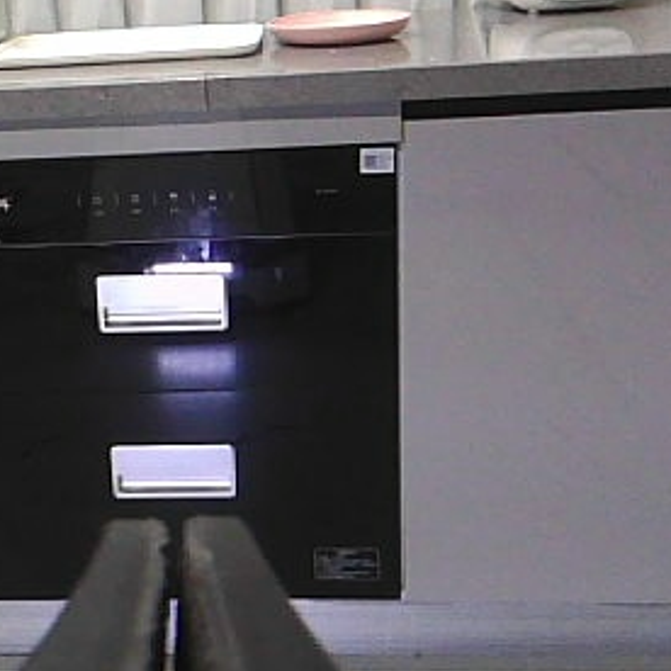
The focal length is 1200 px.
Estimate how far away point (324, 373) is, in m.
1.533
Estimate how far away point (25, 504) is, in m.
1.645
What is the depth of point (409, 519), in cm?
159.2
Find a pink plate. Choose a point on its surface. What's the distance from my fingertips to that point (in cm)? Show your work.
Where the fingertips would meet: at (178, 606), depth ≈ 12.0 cm
Pink plate: at (326, 27), depth ≈ 156.9 cm
Forward = object depth - fingertip depth = 156.9 - 12.0 = 144.9 cm
Right of the fingertips ≈ 19.5 cm
Down from the fingertips ≈ -39.3 cm
Distance = √(forward² + right² + down²) = √(144.9² + 19.5² + (-39.3)²) = 151.4 cm
